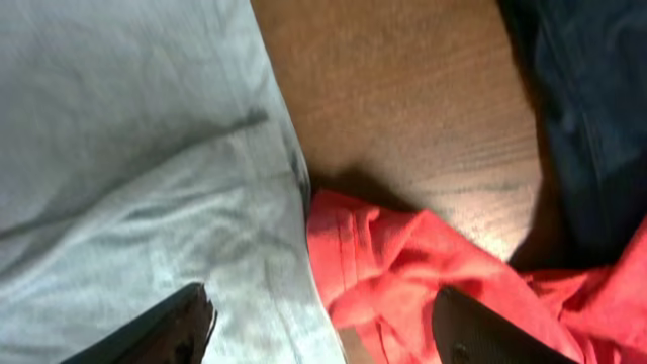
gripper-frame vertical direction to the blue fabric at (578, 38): up
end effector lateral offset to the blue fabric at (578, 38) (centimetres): 10.9 to the right
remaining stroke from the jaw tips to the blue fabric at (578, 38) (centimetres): 7.9
